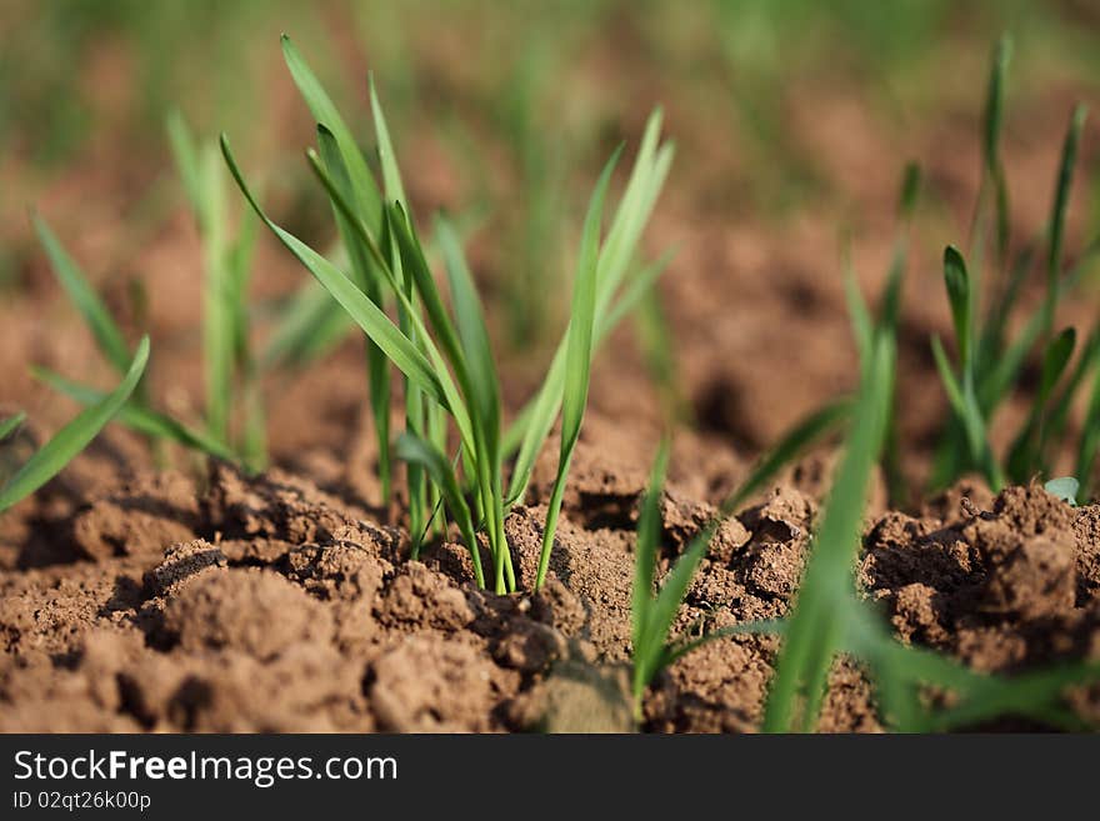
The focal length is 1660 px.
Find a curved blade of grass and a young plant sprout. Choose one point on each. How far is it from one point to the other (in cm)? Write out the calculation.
Curved blade of grass: pixel (576, 356), depth: about 35.3 cm
Young plant sprout: pixel (461, 330), depth: about 33.6 cm
Difference across the image: about 2.4 cm
Depth difference = 35.3 - 33.6 = 1.7 cm
Total distance = sqrt(difference across the image^2 + depth difference^2) = sqrt(2.4^2 + 1.7^2) = 2.9 cm
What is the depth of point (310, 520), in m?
0.382
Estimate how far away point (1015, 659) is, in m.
0.329
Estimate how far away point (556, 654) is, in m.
0.336
